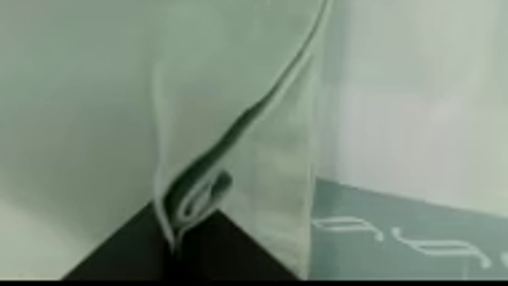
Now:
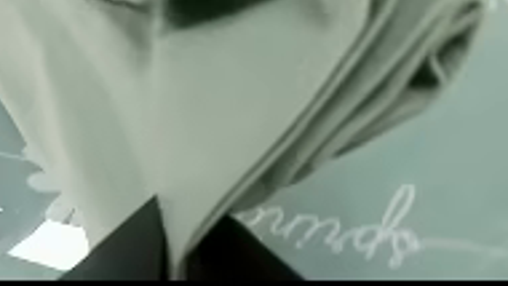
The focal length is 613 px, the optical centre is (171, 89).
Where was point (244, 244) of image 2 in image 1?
on the gripper
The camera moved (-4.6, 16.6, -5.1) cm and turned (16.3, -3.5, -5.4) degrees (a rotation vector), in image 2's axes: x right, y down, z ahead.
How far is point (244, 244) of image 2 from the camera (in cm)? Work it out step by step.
Match in image 1: it moves with the camera, so can't triangulate
Depth by eye ≈ 15.0 cm
